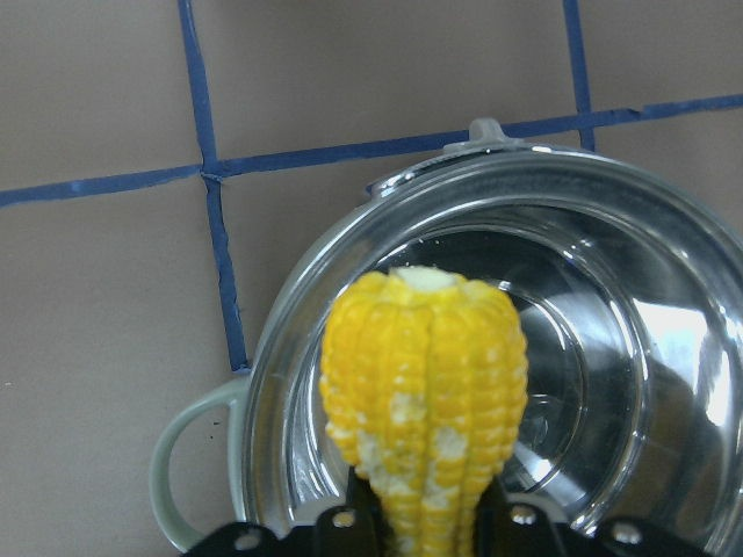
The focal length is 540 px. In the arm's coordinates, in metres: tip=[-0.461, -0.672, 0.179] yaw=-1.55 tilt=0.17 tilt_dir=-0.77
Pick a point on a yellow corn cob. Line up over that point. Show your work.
Yellow corn cob: at (424, 360)
Where the gripper would land: (416, 473)
Offset right in the picture ≈ -0.005 m
Offset up in the picture ≈ 0.040 m
Picture right, in the arm's axes = (cos(yaw), sin(yaw)) = (cos(-1.55), sin(-1.55)) = (0.021, -1.000)
Picture up, in the arm's axes = (-sin(yaw), cos(yaw)) = (1.000, 0.021)
Move = offset right * picture right + offset up * picture up = -0.005 * (0.021, -1.000) + 0.040 * (1.000, 0.021) = (0.040, 0.006) m
Goal = tip + move = (-0.461, -0.672) + (0.040, 0.006) = (-0.421, -0.666) m
Distance to move = sqrt(0.040^2 + 0.006^2) = 0.040 m
Lined up before the move (within 0.02 m)? 0.040 >= 0.02, so no
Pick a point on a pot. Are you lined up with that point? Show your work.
Pot: at (620, 273)
Where the gripper would land: (416, 473)
Offset right in the picture ≈ 0.124 m
Offset up in the picture ≈ 0.059 m
Picture right, in the arm's axes = (cos(yaw), sin(yaw)) = (cos(-1.55), sin(-1.55)) = (0.021, -1.000)
Picture up, in the arm's axes = (-sin(yaw), cos(yaw)) = (1.000, 0.021)
Move = offset right * picture right + offset up * picture up = 0.124 * (0.021, -1.000) + 0.059 * (1.000, 0.021) = (0.062, -0.123) m
Goal = tip + move = (-0.461, -0.672) + (0.062, -0.123) = (-0.399, -0.795) m
Distance to move = sqrt(0.062^2 + (-0.123)^2) = 0.138 m
Lined up (within 0.02 m)? 0.138 >= 0.02, so no
